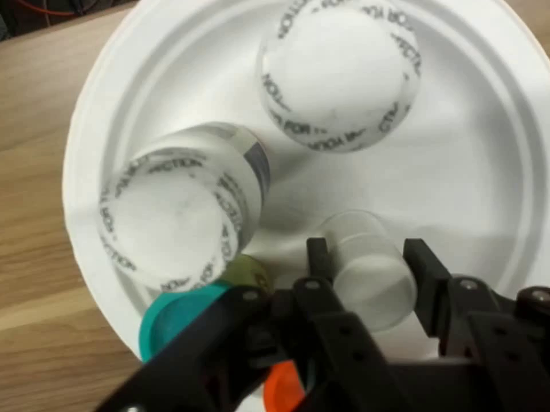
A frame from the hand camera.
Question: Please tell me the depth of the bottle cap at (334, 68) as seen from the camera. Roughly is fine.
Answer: ~4in

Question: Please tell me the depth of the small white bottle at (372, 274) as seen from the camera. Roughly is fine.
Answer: ~6in

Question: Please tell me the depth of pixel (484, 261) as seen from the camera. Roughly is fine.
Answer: ~8in

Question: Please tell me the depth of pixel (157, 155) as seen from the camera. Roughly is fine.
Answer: ~4in

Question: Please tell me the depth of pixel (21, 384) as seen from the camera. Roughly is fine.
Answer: ~9in

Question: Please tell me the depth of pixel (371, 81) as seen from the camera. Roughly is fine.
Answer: ~4in

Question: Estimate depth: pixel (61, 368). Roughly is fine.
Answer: ~9in

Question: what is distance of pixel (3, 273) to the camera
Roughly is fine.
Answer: ~9in

